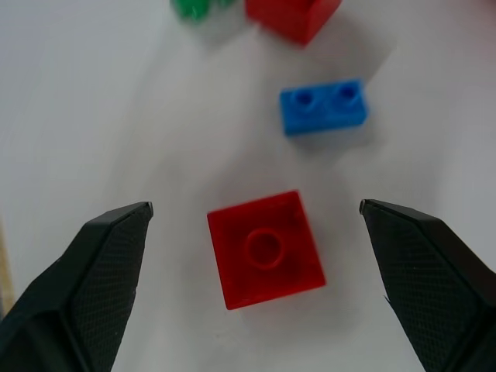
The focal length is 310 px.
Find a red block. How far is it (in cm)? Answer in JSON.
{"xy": [259, 236], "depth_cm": 11.6}
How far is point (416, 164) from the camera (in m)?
0.14
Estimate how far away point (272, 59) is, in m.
0.16
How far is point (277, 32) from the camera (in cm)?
16.6
